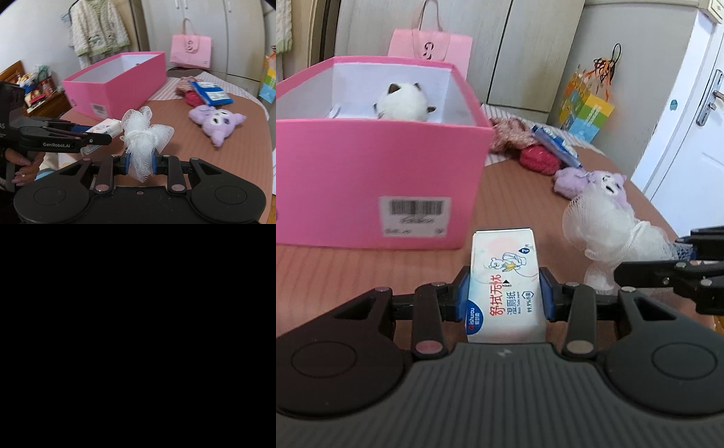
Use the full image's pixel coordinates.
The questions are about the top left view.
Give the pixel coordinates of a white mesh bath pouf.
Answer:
[144, 134]

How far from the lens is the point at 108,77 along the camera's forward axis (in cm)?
47.2

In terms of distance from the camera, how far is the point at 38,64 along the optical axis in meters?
1.039

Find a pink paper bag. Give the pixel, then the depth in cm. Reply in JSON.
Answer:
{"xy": [190, 52], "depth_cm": 80.2}

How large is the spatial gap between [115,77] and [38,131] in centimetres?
17.1

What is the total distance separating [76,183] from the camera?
56 millimetres

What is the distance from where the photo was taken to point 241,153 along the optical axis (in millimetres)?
179

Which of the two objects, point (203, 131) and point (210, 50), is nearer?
point (203, 131)

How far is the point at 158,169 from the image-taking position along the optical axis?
0.098 m

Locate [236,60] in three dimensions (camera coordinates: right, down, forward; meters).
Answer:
(0.779, -0.496, 0.721)

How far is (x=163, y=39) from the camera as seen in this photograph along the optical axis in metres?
0.941

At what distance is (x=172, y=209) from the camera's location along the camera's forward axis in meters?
0.043

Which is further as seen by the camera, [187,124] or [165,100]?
[165,100]

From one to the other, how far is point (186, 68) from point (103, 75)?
0.736 m

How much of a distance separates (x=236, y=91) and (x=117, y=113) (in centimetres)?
40.0

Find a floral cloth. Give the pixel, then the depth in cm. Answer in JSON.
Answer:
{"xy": [183, 84], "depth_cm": 32.7}

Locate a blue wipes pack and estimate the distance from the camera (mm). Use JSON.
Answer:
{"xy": [211, 94], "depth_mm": 275}

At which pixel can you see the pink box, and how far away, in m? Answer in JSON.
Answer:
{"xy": [117, 84], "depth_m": 0.247}

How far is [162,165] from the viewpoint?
0.098 meters

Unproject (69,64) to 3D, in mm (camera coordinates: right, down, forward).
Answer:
(-910, -750, 1379)

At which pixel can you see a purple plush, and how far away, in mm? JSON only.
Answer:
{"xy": [217, 122], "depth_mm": 206}

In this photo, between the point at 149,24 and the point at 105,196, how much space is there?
1241 millimetres

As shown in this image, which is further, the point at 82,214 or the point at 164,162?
the point at 164,162
